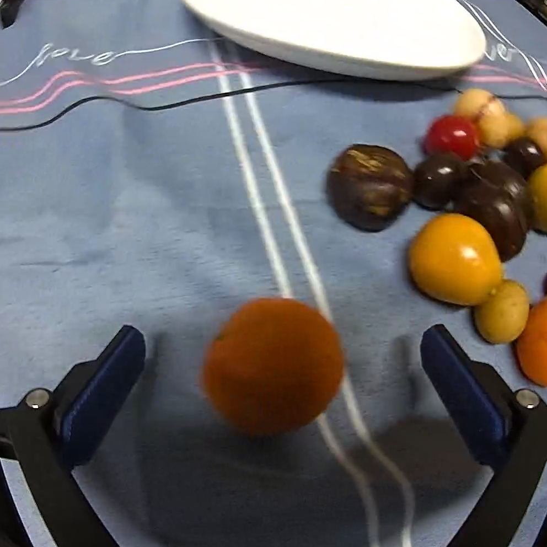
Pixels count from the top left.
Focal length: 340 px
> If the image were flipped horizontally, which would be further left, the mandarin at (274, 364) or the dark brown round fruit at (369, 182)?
the dark brown round fruit
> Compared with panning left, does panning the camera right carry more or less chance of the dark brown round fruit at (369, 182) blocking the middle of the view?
more
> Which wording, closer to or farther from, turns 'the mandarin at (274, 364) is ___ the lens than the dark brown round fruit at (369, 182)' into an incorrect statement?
farther from
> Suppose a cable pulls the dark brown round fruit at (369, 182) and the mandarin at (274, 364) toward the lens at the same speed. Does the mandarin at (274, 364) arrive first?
yes
